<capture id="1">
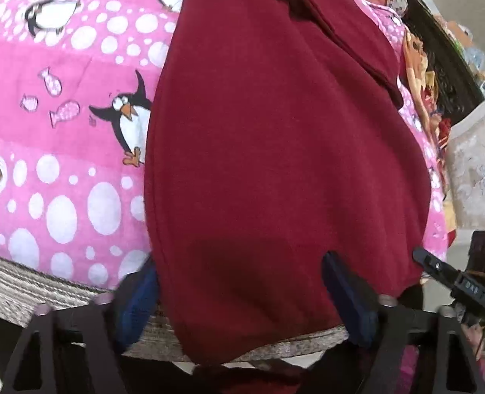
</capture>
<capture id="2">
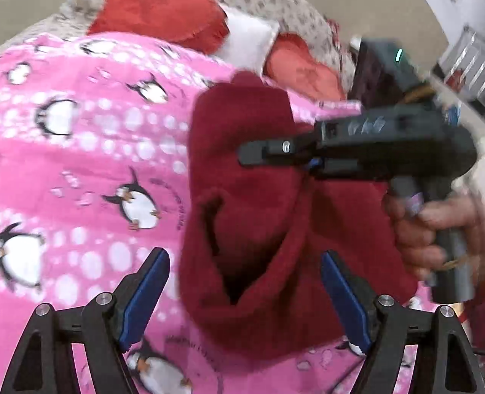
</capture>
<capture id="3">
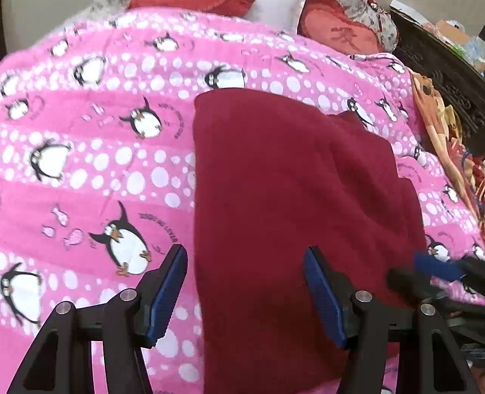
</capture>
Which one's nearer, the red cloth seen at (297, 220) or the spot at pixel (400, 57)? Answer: The red cloth seen at (297, 220).
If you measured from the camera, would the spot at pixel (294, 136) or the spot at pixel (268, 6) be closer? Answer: The spot at pixel (294, 136).
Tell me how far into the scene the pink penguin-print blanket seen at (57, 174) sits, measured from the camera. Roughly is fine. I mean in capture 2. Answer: About 158 millimeters.
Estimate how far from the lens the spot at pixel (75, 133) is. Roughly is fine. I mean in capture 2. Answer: About 179 millimeters.
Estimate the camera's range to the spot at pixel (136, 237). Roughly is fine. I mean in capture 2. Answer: About 173 millimeters.
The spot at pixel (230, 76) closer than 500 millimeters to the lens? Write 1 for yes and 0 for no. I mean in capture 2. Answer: 1
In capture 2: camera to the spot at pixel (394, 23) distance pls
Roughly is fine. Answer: About 1100 millimeters.
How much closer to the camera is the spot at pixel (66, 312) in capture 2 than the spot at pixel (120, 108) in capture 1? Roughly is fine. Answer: 52 millimeters.
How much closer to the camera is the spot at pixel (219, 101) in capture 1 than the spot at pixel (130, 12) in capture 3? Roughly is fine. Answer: 150 millimeters.
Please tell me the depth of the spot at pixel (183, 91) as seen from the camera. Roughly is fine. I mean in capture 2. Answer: About 260 millimeters.
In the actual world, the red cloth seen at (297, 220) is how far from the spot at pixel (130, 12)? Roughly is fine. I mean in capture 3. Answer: About 444 millimeters.
